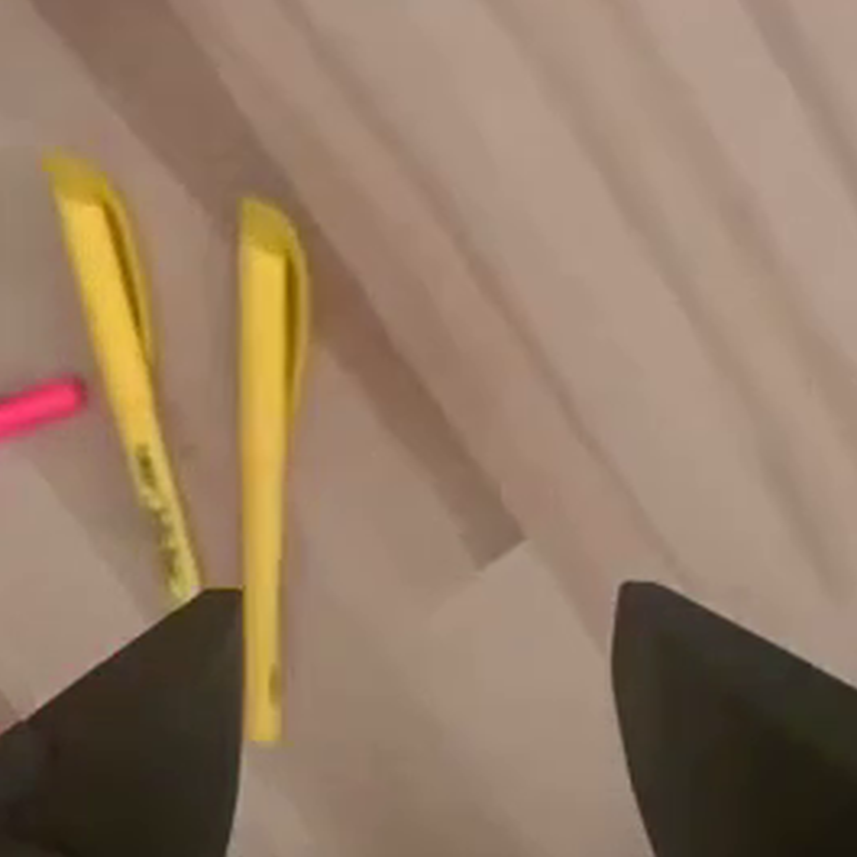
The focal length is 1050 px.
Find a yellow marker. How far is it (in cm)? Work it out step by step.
Location: (270, 250)
Endpoints: (274, 211), (274, 738)
Size in pixels = 738 - 211 = 527 px
Physical size ≈ 13.4 cm
Depth = focal length × physical size / size in pixels = 1050 × 13.4 / 527 = 26.7 cm
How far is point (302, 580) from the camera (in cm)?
27.0
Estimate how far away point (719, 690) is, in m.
0.08
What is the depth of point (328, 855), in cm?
28.3
